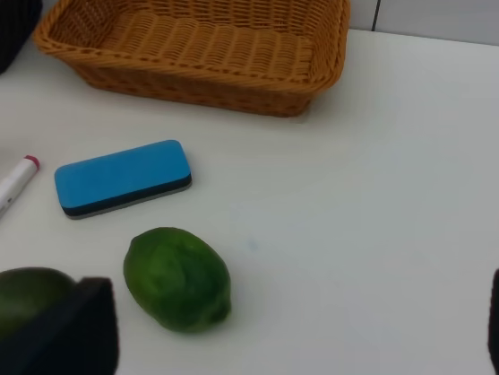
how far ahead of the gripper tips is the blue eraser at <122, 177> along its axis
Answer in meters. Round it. 0.32 meters ahead.
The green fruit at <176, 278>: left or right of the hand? Left, as far as I can tell.
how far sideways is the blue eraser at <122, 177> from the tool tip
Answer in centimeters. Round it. 14 centimeters to the left, roughly.
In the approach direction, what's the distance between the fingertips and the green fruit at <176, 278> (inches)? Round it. About 8 inches, forward only.
